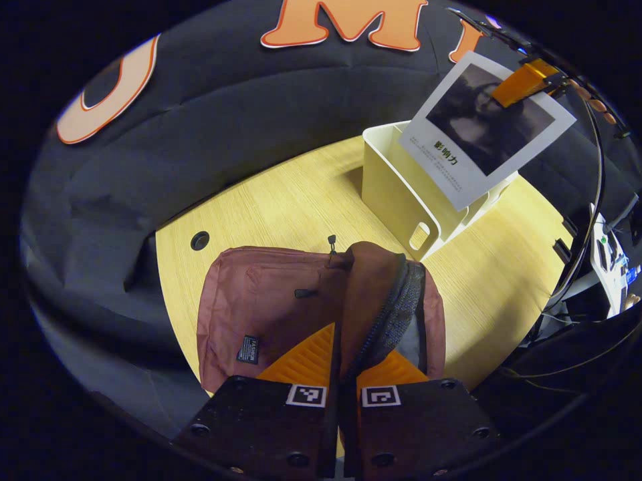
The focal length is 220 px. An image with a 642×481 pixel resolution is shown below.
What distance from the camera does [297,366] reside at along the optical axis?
0.088 metres

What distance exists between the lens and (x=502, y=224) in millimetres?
414

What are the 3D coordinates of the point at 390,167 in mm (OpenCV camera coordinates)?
(108, -132, 306)

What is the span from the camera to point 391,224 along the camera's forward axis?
0.407m

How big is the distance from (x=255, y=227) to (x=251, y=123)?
0.253 m

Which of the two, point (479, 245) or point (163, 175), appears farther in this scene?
point (479, 245)

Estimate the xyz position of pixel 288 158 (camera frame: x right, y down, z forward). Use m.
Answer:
(-0.090, -0.248, 0.532)

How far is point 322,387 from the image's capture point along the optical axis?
66mm

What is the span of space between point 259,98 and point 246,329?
1.464 feet

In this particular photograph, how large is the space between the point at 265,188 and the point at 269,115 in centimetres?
20.9

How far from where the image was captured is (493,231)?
0.405 m

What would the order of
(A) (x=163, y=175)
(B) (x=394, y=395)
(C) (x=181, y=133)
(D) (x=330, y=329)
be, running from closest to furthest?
(B) (x=394, y=395) → (D) (x=330, y=329) → (C) (x=181, y=133) → (A) (x=163, y=175)

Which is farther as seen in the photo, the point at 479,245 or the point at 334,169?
the point at 334,169

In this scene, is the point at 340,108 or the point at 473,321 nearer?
the point at 473,321

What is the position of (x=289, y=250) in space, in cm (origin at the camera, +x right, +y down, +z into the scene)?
(-5.0, 1.9, 33.9)

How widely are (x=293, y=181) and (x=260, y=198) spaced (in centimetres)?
9.6

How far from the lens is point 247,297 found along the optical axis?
0.302m

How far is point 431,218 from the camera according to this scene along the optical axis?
283 millimetres

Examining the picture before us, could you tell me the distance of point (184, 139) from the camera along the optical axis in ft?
0.973

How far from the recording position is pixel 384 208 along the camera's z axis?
0.400 m

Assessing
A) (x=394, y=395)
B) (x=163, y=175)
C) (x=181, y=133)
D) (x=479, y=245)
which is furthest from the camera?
(x=479, y=245)

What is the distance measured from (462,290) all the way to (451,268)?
56 mm

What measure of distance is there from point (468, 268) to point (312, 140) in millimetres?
508
